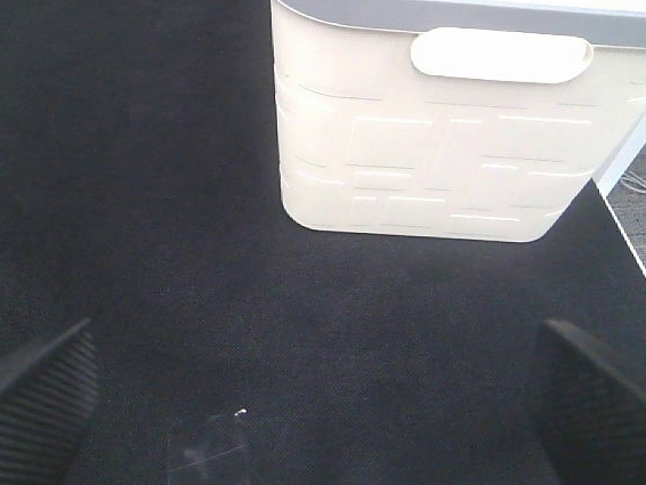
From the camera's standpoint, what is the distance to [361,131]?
33.7 cm

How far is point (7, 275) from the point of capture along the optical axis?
37.6 centimetres

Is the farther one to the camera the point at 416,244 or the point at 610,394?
the point at 416,244

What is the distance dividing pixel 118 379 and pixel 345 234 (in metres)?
0.181

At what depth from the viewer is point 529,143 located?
0.341 metres

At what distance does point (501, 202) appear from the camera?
391mm

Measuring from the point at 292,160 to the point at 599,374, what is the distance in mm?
295

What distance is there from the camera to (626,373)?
9.5cm

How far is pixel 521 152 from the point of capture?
34.8cm

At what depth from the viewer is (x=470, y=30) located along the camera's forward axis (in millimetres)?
275

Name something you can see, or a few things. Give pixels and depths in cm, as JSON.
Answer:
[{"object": "cream plastic bin", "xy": [442, 140], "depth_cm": 34.2}]

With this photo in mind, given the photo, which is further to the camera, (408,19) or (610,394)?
(408,19)

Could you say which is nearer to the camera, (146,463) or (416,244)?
(146,463)

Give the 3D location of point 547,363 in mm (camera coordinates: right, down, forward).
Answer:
(44, 24, 115)

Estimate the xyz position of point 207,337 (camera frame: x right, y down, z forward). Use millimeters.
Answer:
(-73, 60, 365)

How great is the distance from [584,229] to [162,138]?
13.47 inches

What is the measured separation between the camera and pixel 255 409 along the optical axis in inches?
13.42

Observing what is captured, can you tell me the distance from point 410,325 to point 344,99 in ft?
0.517
